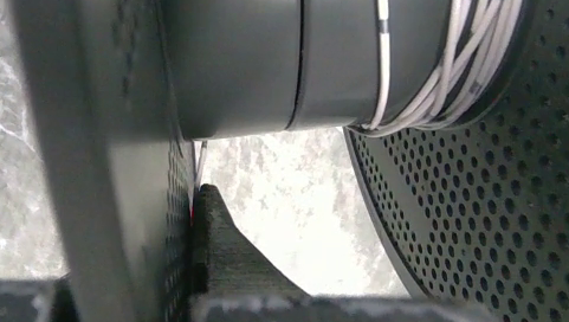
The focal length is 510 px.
I need the actual distance from the point at x=482, y=53 to the point at x=267, y=60, not the on-screen one. Roughly is fine.
4cm.
Which one is less deep in the scene, the point at x=502, y=115 or the point at x=0, y=14?
The point at x=502, y=115.
The point at x=381, y=279 from the point at x=218, y=213, distance? Roughly is fine.
34cm.
